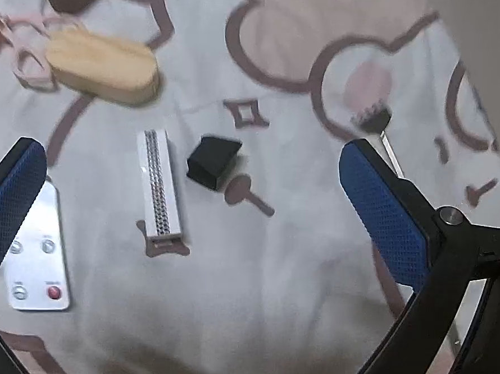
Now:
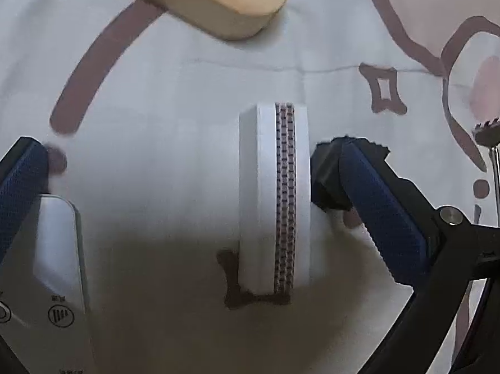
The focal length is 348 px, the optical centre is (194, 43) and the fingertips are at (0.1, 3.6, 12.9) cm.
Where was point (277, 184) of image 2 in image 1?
[151, 174]
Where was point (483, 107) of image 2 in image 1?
[360, 105]
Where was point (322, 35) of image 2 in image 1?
[193, 90]
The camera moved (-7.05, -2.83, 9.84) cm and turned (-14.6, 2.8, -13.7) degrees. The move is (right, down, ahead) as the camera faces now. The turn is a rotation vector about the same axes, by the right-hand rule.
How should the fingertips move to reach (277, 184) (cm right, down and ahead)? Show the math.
Match in image 1: (151, 174)
Lens distortion: large, but it mostly cancels out here
Without the rotation = (151, 174) rotated by (14.6, -2.8, 13.7) degrees = (118, 66)
Shift in x = 118 − 277 = -159 px
Pixels from centre = 118 − 194 = -76 px
Depth = (focal length × move right − pixels from centre × move ahead) ÷ shift = (348 × (-7.05) − (-76) × 9.84) ÷ (-159) = (-2453.4 − (-747.84)) ÷ (-159) = -1705.56 ÷ (-159) = 10.7 cm
Right of the camera ≈ 2.8 cm
Down from the camera ≈ 4.7 cm
Offset = (right, down, depth) − fingertips = (2.8, 4.7, 10.7) − (0.1, 3.6, 12.9) = (2.7, 1.1, -2.2) cm
Between the fingers? maybe
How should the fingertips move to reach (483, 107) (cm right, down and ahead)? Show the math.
Match in image 1: (360, 105)
Lens distortion: too large to triangulate
Depth by eye ≈ 15.5 cm
Right of the camera ≈ 17.7 cm
Down from the camera ≈ 4.0 cm
Offset = (right, down, depth) − fingertips = (17.7, 4.0, 15.5) − (0.1, 3.6, 12.9) = (17.6, 0.4, 2.6) cm
Between the fingers? no
